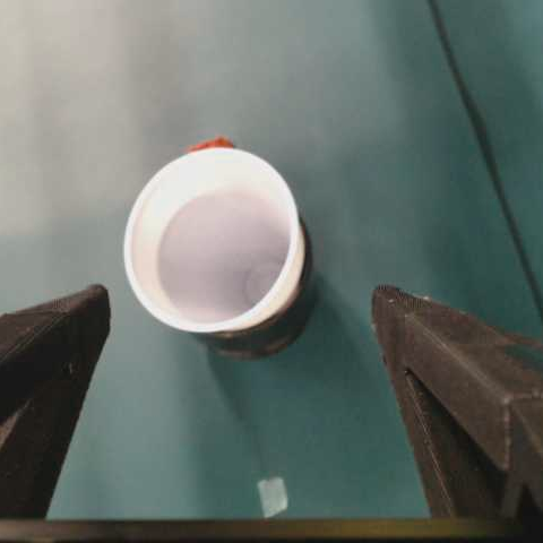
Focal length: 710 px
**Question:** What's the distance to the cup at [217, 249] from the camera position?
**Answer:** 0.348 metres

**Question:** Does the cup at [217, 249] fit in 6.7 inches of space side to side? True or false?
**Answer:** true

